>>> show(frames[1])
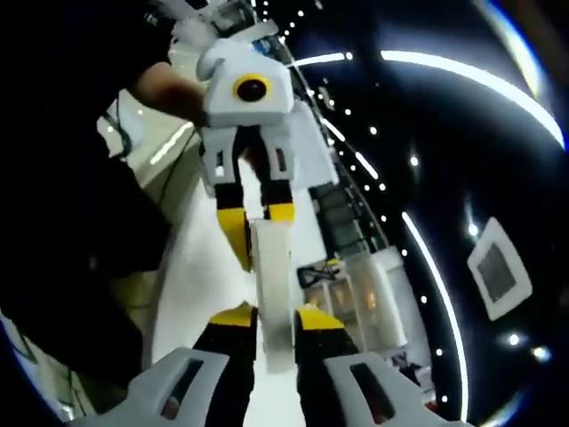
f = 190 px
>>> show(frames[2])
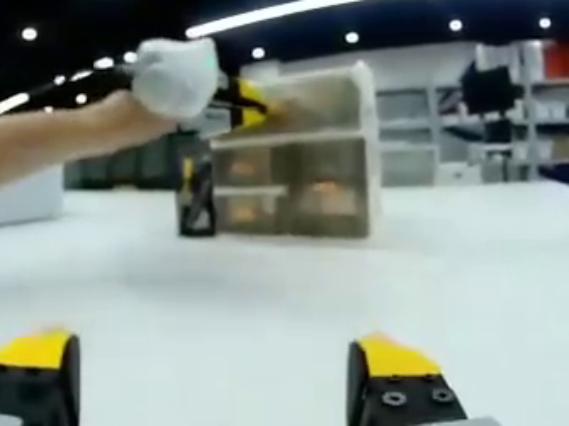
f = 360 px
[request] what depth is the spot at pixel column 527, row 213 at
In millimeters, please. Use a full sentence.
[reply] The range from the camera to the spot at pixel column 527, row 213 is 554 mm.
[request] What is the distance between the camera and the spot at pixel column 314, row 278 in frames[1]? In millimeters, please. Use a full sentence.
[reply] The camera sees the spot at pixel column 314, row 278 in frames[1] at a depth of 523 mm.
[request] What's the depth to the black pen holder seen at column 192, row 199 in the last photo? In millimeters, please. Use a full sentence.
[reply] The black pen holder seen at column 192, row 199 in the last photo appears at a camera distance of 563 mm.
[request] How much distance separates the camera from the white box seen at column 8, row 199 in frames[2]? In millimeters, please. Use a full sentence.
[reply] Seen from the camera, the white box seen at column 8, row 199 in frames[2] lies at a depth of 658 mm.
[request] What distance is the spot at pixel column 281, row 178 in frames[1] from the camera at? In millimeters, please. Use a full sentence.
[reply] Measured from the camera, the spot at pixel column 281, row 178 in frames[1] is 155 mm away.
